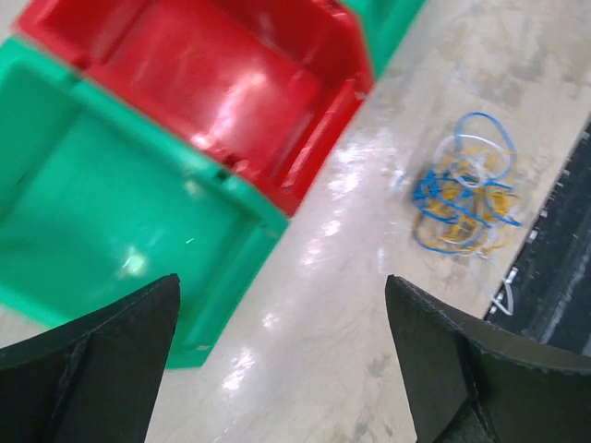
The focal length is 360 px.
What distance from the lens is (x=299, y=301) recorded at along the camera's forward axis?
292 mm

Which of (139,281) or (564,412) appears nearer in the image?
(564,412)

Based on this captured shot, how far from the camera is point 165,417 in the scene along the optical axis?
0.889 ft

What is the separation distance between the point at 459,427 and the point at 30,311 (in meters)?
0.201

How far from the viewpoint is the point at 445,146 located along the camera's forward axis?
1.042 feet

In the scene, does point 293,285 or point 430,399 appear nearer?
point 430,399

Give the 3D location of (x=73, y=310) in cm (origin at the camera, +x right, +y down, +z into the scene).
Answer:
(-12.7, 4.8, 19.9)

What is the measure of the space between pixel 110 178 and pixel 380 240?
21.6cm

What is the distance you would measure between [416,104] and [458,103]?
0.139 feet

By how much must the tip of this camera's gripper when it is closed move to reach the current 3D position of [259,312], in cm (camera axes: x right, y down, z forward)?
(-2.5, 4.5, 13.7)

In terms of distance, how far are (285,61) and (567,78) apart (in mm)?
278

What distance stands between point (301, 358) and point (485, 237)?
0.198 metres

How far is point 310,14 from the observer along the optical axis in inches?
8.58

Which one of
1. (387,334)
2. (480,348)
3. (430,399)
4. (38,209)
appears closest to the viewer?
(480,348)

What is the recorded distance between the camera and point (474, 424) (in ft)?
0.244

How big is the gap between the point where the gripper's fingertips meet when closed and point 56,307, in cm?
13.2

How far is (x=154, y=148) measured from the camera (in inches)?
7.60

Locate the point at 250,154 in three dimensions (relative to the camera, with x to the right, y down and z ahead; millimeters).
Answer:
(-39, -54, 276)

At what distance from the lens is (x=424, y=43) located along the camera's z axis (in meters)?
0.310

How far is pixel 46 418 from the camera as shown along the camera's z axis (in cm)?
7.1

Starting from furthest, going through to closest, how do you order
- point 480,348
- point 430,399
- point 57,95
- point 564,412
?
1. point 57,95
2. point 430,399
3. point 480,348
4. point 564,412

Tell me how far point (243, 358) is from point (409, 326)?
0.650ft

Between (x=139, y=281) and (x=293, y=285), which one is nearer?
(x=139, y=281)

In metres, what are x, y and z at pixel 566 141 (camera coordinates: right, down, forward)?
(0.258, -0.081, 0.347)

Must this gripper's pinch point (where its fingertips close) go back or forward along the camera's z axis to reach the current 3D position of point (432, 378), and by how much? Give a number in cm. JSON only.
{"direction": "back", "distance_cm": 5.1}

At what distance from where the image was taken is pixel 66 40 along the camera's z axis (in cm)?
19.4

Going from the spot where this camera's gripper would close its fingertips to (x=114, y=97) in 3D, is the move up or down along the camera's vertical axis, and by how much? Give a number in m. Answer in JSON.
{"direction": "up", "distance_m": 0.090}
